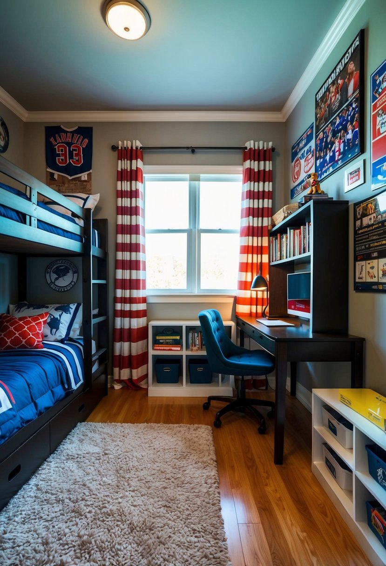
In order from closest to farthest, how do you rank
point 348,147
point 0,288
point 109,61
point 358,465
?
point 358,465, point 348,147, point 109,61, point 0,288

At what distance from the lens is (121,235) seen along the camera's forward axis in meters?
2.70

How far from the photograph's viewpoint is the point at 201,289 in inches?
115

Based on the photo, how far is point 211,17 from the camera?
5.68 feet

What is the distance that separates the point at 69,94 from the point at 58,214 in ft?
4.88

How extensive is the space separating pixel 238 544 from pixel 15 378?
1348 millimetres

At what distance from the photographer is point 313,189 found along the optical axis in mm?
1893

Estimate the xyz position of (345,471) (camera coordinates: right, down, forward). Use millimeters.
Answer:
(754, 930, 1247)

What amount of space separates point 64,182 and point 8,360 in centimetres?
200

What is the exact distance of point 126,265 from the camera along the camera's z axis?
2701mm

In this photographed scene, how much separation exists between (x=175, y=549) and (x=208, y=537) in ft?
0.49

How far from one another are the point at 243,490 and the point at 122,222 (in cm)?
245

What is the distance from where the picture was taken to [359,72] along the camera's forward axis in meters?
1.55

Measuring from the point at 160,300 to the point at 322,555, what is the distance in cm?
222

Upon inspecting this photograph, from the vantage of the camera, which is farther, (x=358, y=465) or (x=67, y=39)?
(x=67, y=39)

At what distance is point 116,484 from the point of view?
1381mm

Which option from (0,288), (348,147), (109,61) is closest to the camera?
(348,147)

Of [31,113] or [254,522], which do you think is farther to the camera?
[31,113]

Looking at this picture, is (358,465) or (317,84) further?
(317,84)

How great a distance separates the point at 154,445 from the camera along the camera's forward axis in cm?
172

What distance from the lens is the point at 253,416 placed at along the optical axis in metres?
2.13

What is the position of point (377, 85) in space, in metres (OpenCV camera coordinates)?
(1.04, -1.11, 1.42)

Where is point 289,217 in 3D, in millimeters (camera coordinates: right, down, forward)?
(768, -525, 2012)
